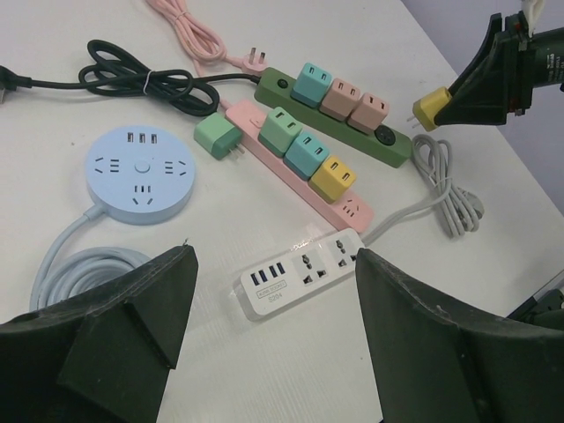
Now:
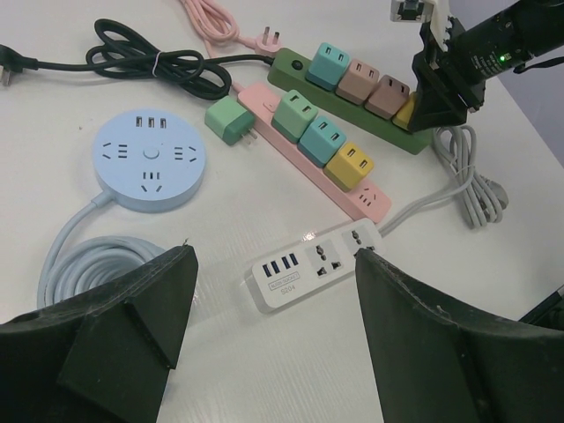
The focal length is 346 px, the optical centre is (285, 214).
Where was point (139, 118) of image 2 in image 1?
[130, 134]
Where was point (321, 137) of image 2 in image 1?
[305, 152]
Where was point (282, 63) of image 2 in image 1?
[268, 81]
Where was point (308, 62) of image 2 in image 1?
[293, 80]
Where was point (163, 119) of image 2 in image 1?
[154, 135]
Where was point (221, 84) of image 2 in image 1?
[210, 101]
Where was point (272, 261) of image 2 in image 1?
[260, 270]
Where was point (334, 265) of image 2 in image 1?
[319, 274]
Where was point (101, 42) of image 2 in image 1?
[94, 62]
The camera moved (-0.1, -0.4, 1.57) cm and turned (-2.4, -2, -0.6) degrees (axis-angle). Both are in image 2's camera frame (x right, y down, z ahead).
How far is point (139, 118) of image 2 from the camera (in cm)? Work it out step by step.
Same point in image 1: (130, 134)
Lens distortion: small
With the camera's turn undone = (130, 134) rotated by (2.4, 2, 0.6) degrees = (144, 118)
Shift in x = 144 − 139 = 5 px, too small to triangulate
Depth by eye ≈ 35.8 cm
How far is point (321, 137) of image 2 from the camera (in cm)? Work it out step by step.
Same point in image 1: (305, 152)
Lens distortion: small
With the camera's turn undone = (305, 152) rotated by (2.4, 2, 0.6) degrees = (318, 137)
Shift in x = 318 − 321 = -3 px, too small to triangulate
Depth by eye ≈ 37.1 cm
